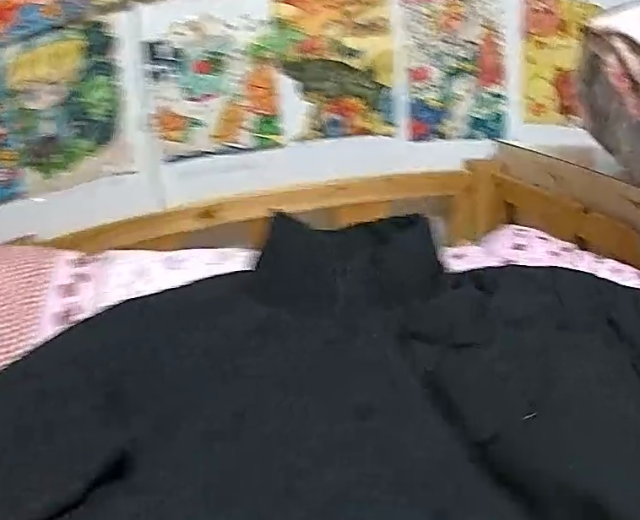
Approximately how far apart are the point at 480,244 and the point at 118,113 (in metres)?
0.772

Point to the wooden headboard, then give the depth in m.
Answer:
(202, 218), 1.085 m

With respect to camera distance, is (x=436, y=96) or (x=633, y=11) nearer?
(x=633, y=11)

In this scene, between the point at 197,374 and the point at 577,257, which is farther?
the point at 577,257

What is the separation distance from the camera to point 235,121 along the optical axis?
43.01 inches

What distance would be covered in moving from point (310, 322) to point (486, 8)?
992mm

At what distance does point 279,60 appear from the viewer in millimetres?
1068

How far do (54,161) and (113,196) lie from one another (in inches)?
6.30

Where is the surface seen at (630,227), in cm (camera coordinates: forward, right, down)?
(75.5, 50.3, -8.4)

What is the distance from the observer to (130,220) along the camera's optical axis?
41.47 inches

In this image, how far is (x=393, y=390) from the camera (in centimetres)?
42.0

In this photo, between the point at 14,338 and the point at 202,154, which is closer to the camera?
the point at 14,338

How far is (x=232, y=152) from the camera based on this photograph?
111.2 cm

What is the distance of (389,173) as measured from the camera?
1.200 metres

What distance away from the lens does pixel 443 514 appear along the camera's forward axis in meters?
0.251

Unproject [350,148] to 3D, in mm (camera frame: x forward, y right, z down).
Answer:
(1165, 66, -257)

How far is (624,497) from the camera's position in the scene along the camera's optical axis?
221 mm

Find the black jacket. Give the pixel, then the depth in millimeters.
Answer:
[320,463], 301 millimeters
